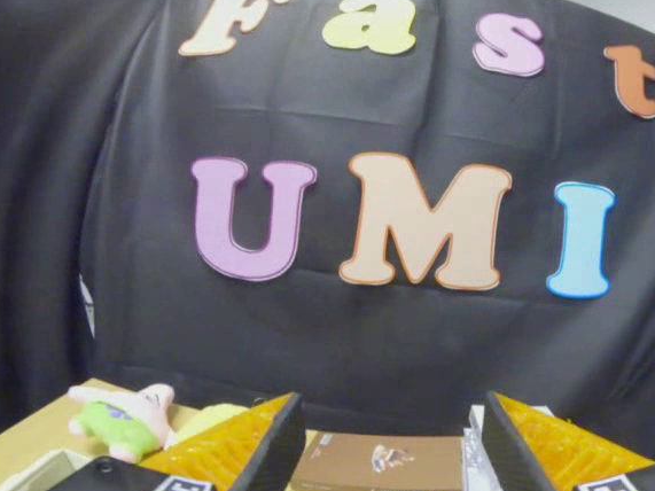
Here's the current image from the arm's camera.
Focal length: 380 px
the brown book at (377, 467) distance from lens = 48.7 centimetres
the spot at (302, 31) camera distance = 87.0 centimetres
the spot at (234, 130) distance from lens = 89.9 centimetres
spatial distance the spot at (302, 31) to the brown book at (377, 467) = 113.6 centimetres
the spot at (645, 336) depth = 70.8 centimetres
